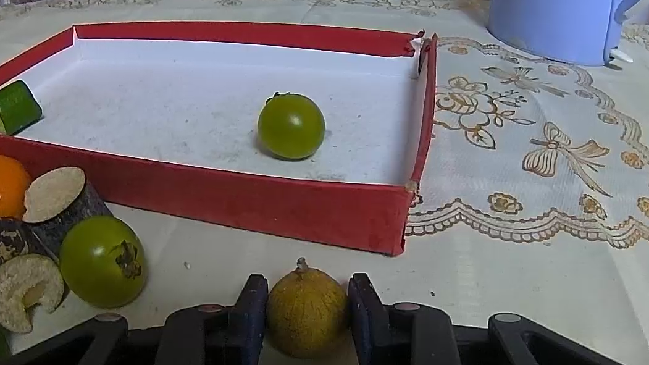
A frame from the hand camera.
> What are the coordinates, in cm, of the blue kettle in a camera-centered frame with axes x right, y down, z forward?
[25.1, -17.1, 38.7]
